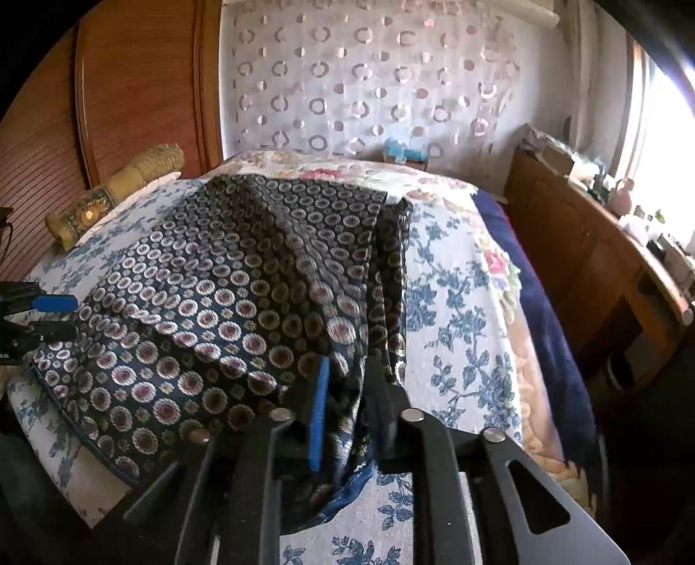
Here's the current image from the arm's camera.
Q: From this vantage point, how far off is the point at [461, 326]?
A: 0.206 meters.
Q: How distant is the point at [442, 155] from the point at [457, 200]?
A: 0.933 meters.
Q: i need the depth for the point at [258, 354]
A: 0.163 meters.
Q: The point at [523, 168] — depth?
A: 1.446 meters.
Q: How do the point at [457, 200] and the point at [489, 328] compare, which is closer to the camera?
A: The point at [489, 328].
